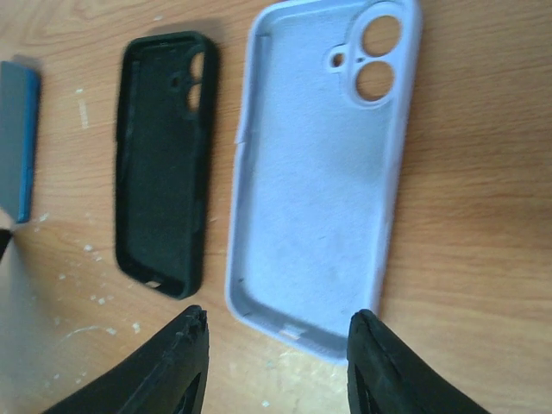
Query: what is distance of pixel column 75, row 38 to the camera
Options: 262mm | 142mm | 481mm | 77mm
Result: 262mm
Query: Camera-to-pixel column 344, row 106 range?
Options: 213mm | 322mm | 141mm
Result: 141mm
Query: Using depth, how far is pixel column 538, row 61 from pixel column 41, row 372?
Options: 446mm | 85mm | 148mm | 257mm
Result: 446mm
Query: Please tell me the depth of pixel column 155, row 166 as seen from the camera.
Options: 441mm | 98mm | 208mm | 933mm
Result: 208mm
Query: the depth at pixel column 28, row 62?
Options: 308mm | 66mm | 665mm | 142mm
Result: 308mm
